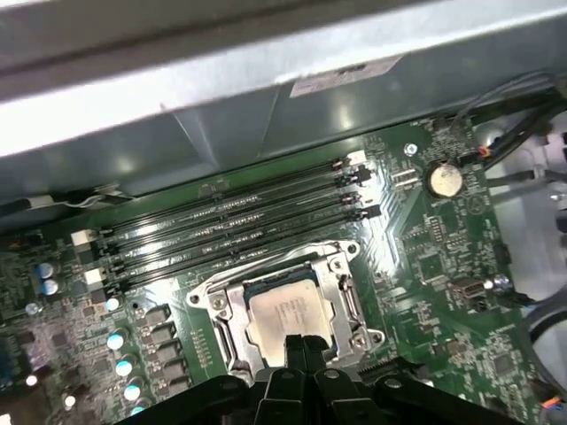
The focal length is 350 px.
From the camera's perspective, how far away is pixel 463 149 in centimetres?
21.6

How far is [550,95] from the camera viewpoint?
0.231 meters

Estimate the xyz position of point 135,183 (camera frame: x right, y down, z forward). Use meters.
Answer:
(-0.074, -0.017, 0.178)

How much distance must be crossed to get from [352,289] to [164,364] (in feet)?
0.367

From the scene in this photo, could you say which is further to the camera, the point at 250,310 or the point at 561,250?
the point at 561,250

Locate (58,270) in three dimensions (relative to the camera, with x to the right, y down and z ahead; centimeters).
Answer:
(-12.0, 2.9, 18.6)

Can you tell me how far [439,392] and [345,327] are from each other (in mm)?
99

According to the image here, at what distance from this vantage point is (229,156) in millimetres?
158

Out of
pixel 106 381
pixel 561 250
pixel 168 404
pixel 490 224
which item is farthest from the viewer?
pixel 561 250

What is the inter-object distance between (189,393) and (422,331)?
0.523 feet

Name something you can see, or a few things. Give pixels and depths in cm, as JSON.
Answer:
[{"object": "silver cpu cover", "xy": [343, 285], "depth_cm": 20.1}]

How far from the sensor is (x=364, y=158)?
18.9cm

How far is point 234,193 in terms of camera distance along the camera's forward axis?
0.197 metres

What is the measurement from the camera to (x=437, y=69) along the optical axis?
119 mm

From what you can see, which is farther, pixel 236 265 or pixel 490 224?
pixel 490 224

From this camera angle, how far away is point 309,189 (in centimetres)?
20.2

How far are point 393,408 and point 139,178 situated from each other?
5.58 inches

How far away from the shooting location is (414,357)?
0.212 metres
